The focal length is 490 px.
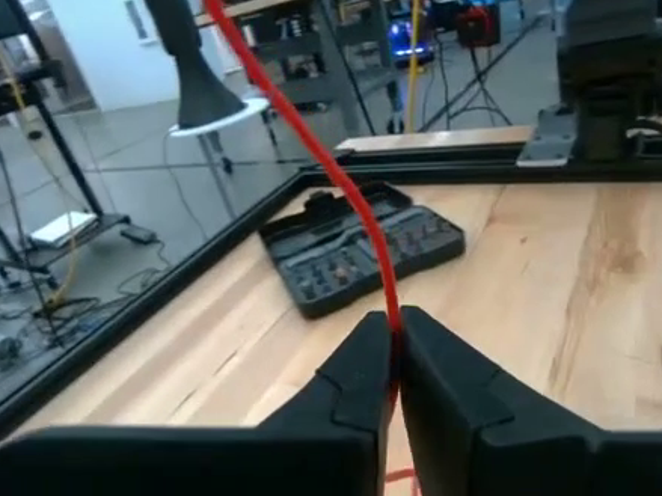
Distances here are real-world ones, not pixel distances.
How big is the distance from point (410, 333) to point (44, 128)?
3.021 metres

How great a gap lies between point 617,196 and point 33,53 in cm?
267.8

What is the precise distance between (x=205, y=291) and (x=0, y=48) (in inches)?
94.39

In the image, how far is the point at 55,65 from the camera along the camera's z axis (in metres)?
2.329

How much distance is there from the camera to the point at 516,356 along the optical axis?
1.013ft

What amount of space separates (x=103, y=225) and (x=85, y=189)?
273mm

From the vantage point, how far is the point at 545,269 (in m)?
0.377

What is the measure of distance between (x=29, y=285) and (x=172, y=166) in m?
1.633

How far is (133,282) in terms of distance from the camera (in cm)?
231.2

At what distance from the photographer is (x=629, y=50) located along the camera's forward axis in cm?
40.1

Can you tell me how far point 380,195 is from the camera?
55.7 centimetres

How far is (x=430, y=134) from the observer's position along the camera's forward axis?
71.9 centimetres

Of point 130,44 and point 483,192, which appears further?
point 130,44

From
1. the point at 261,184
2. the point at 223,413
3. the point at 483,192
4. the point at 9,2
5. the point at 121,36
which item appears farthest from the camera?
the point at 121,36

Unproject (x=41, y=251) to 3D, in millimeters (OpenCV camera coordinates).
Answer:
(-1522, 16, 2629)

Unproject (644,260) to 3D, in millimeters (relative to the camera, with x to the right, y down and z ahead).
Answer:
(235, 9, 353)

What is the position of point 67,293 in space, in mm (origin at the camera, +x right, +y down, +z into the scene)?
(-1267, 218, 2401)

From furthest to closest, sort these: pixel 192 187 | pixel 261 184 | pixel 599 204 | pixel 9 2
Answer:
pixel 192 187 > pixel 261 184 > pixel 9 2 > pixel 599 204

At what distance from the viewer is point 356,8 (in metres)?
3.129

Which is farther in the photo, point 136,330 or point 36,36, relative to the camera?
point 36,36

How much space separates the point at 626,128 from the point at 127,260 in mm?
2502

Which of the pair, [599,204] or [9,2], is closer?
[599,204]

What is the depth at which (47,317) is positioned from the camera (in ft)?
7.323
